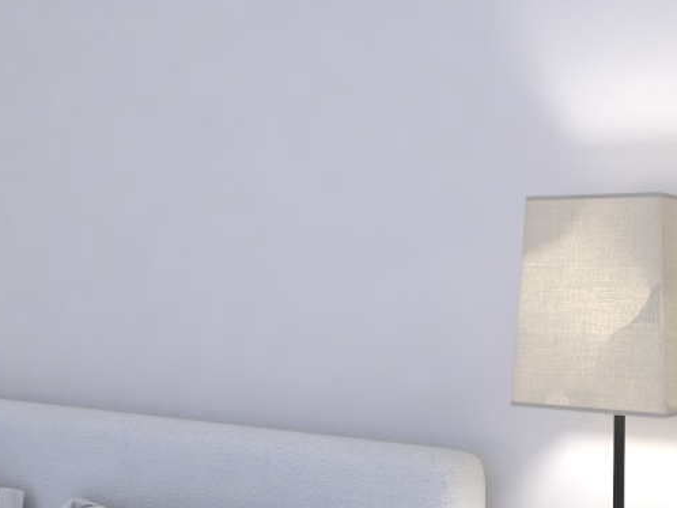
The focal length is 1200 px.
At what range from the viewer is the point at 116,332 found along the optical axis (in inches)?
95.3

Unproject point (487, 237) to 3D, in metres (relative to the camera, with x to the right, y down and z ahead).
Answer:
(0.24, -0.03, 1.91)

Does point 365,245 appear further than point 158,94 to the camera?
No

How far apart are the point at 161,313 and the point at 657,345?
1154 millimetres

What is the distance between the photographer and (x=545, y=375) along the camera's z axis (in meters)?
1.54

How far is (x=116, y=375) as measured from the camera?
2.41 metres

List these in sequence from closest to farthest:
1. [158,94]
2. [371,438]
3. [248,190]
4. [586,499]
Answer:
[586,499], [371,438], [248,190], [158,94]

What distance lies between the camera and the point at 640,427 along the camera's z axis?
1746mm

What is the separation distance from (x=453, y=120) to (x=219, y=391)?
2.26 ft

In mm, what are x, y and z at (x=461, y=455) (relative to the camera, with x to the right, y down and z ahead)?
(184, 302, 1807)

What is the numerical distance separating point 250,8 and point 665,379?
114 cm

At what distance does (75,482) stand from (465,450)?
75 cm

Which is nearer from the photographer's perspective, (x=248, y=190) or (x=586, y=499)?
(x=586, y=499)

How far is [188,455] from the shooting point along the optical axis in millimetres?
2054

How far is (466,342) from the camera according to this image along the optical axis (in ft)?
6.32

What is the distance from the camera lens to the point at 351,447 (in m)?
1.87

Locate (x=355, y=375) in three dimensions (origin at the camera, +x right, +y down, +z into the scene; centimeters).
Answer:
(3, 21, 206)

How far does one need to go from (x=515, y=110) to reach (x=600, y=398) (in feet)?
1.87

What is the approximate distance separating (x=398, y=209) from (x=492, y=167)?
7.5 inches

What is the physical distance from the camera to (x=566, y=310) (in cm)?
153

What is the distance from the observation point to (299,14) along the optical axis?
216 centimetres

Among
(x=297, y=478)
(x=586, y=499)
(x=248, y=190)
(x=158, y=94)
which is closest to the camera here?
(x=586, y=499)

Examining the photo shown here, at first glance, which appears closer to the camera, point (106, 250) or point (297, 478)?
point (297, 478)
